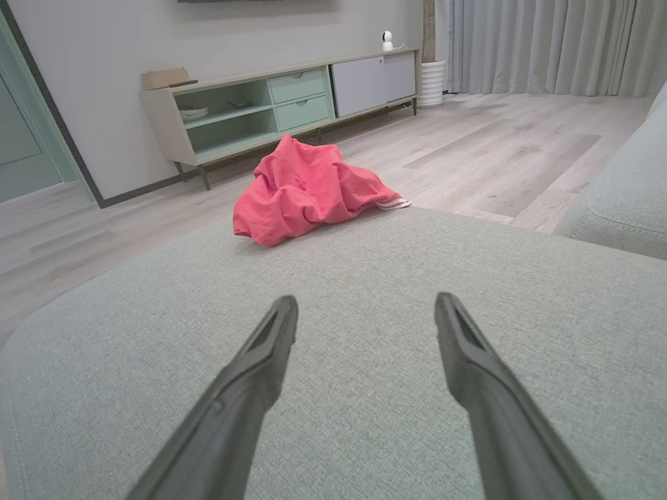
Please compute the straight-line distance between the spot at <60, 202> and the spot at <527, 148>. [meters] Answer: Around 2.777 meters.
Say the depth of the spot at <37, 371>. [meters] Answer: Around 0.318 meters.
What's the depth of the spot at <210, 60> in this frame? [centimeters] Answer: Around 213.0 centimeters.
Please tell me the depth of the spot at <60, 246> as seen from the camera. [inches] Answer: Around 62.1 inches.
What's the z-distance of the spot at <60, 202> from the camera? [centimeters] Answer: Around 223.3 centimeters.
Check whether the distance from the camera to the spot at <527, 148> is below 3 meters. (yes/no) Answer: Yes.
